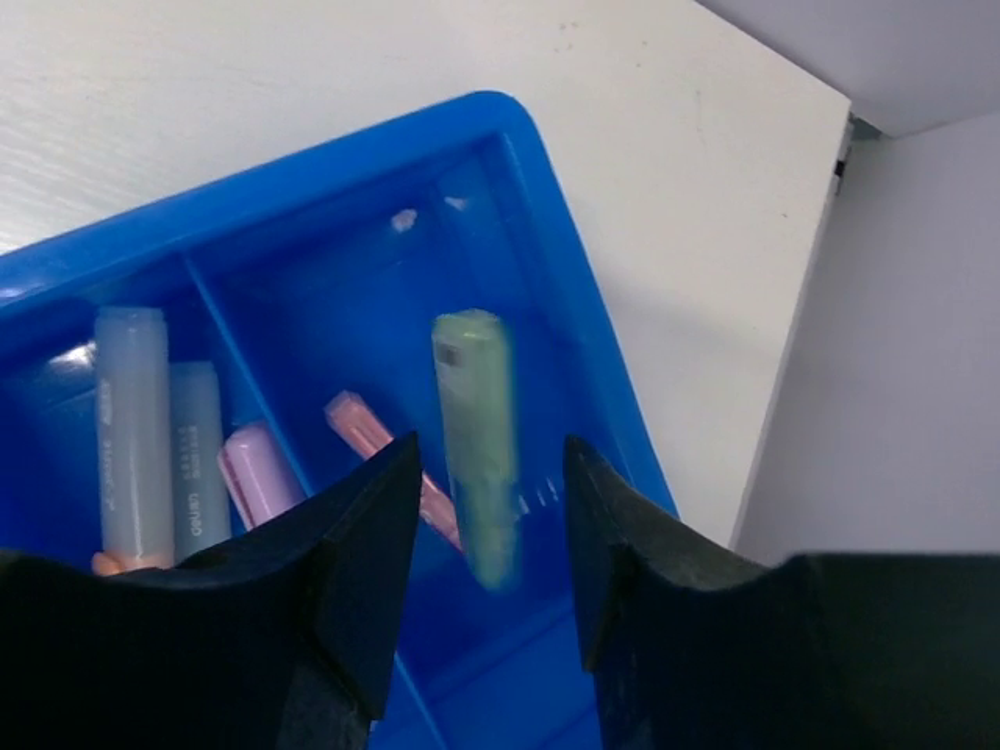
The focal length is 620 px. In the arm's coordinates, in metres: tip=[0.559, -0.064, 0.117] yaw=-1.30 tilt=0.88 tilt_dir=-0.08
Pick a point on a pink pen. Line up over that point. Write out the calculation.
Pink pen: at (352, 421)
Spot straight below the gripper: (409, 407)
Offset right in the picture ≈ -0.023 m
Offset up in the picture ≈ -0.002 m
Picture right, in the arm's axes = (cos(yaw), sin(yaw)) = (cos(-1.30), sin(-1.30)) = (0.267, -0.964)
Picture up, in the arm's axes = (-sin(yaw), cos(yaw)) = (0.964, 0.267)
Move = offset right * picture right + offset up * picture up = -0.023 * (0.267, -0.964) + (-0.002) * (0.964, 0.267) = (-0.008, 0.022) m
Target = tip + move = (0.559, -0.064) + (-0.008, 0.022) = (0.551, -0.042) m
Distance to move = sqrt((-0.008)^2 + 0.022^2) = 0.023 m
Lined up before moving (within 0.02 m)? 0.023 >= 0.02, so no
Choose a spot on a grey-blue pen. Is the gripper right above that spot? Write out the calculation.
Grey-blue pen: at (203, 527)
Spot straight below the gripper: (409, 407)
Offset right in the picture ≈ -0.070 m
Offset up in the picture ≈ -0.033 m
Picture right, in the arm's axes = (cos(yaw), sin(yaw)) = (cos(-1.30), sin(-1.30)) = (0.267, -0.964)
Picture up, in the arm's axes = (-sin(yaw), cos(yaw)) = (0.964, 0.267)
Move = offset right * picture right + offset up * picture up = -0.070 * (0.267, -0.964) + (-0.033) * (0.964, 0.267) = (-0.051, 0.059) m
Target = tip + move = (0.559, -0.064) + (-0.051, 0.059) = (0.508, -0.005) m
Distance to move = sqrt((-0.051)^2 + 0.059^2) = 0.078 m
Lined up (within 0.02 m)? 0.078 >= 0.02, so no
